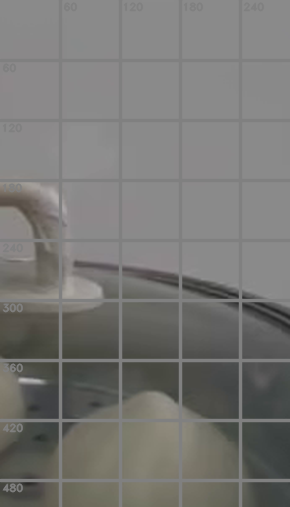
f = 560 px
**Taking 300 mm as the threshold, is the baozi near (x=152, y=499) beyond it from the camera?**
no

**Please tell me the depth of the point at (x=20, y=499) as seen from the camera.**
About 255 mm from the camera.

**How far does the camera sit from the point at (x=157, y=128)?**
It's about 525 mm away.

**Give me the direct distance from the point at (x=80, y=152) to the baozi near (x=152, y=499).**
Straight line: 360 mm.

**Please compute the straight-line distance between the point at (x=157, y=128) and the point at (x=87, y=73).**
About 86 mm apart.

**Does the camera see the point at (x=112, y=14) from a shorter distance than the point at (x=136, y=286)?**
no

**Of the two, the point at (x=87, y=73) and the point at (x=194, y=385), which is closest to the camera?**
The point at (x=194, y=385), by the look of it.

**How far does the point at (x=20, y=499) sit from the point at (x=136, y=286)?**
Close to 118 mm.

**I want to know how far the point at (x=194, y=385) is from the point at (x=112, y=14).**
It's about 339 mm.

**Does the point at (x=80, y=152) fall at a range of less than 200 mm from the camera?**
no

